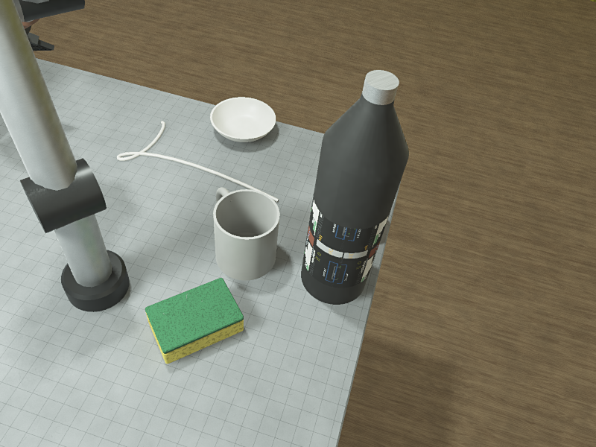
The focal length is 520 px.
Is the mug at x=245, y=222 nearer to the point the photo was taken from than the bottle at x=354, y=192? True or false?
Answer: false
What's the distance to the sponge at x=194, y=319 from the camera position in centimeters?
Answer: approximately 60.2 centimetres
How much distance separates the camera from pixel x=408, y=176 in centimeters?
Answer: approximately 202.1 centimetres
Pixel x=283, y=302 and pixel x=347, y=156: which one is nearer to the camera?
Answer: pixel x=347, y=156
How far is pixel x=343, y=251 from me, looking through this camera in centimeters?
Answer: approximately 58.3 centimetres
Estimate the distance from the camera to pixel x=564, y=254. I need it in centimeters.
Answer: approximately 183.3 centimetres
